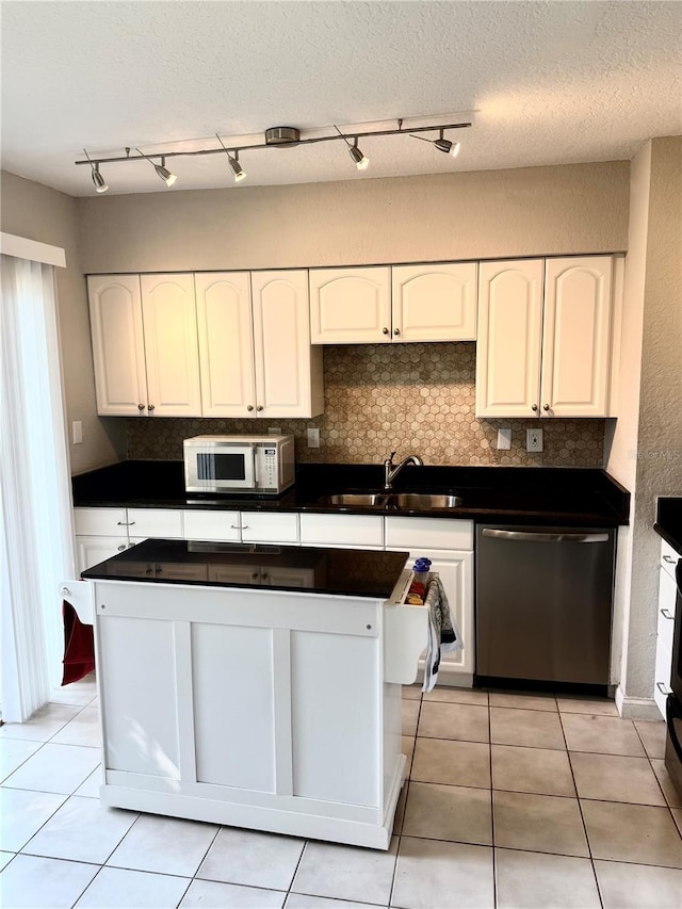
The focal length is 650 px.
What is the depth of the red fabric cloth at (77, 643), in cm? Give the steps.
Edge pixels: (66, 601), (64, 686)
True span ≈ 32.4 cm
Span in the image = √((66 - 64)² + (686 - 601)²) = 85 px
Distance from the camera = focal length · true span / span in the image = 650 · 32.4 / 85 = 247.8 cm
